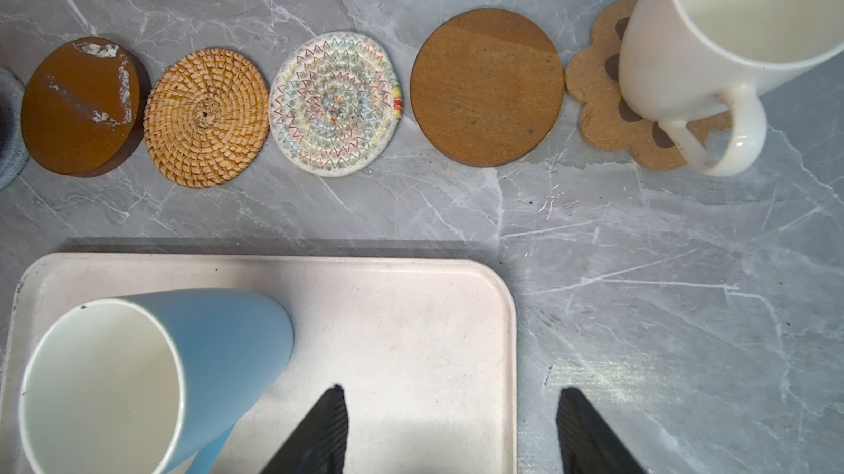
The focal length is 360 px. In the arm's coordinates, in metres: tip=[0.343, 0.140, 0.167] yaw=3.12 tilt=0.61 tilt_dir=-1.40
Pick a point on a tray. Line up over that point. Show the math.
Tray: at (405, 328)
Going straight down, the gripper lands at: (483, 313)
Offset right in the picture ≈ -0.056 m
Offset up in the picture ≈ -0.010 m
Picture right, in the arm's axes = (cos(yaw), sin(yaw)) = (cos(3.12), sin(3.12)) = (-1.000, 0.022)
Picture up, in the arm's axes = (-sin(yaw), cos(yaw)) = (-0.022, -1.000)
Move = offset right × picture right + offset up × picture up = -0.056 × (-1.000, 0.022) + (-0.010) × (-0.022, -1.000) = (0.056, 0.009) m
Target = tip + move = (0.343, 0.140) + (0.056, 0.009) = (0.399, 0.149) m
Distance to move = √(0.056² + 0.009²) = 0.057 m
Lined up before moving (within 0.02 m)? 0.057 ≥ 0.02, so no
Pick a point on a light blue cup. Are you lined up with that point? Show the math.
Light blue cup: at (144, 377)
Going straight down, the gripper lands at: (483, 313)
Offset right in the picture ≈ -0.192 m
Offset up in the picture ≈ -0.027 m
Picture right, in the arm's axes = (cos(yaw), sin(yaw)) = (cos(3.12), sin(3.12)) = (-1.000, 0.022)
Picture up, in the arm's axes = (-sin(yaw), cos(yaw)) = (-0.022, -1.000)
Move = offset right × picture right + offset up × picture up = -0.192 × (-1.000, 0.022) + (-0.027) × (-0.022, -1.000) = (0.193, 0.023) m
Target = tip + move = (0.343, 0.140) + (0.193, 0.023) = (0.536, 0.163) m
Distance to move = √(0.193² + 0.023²) = 0.194 m
Lined up (within 0.02 m)? 0.194 ≥ 0.02, so no
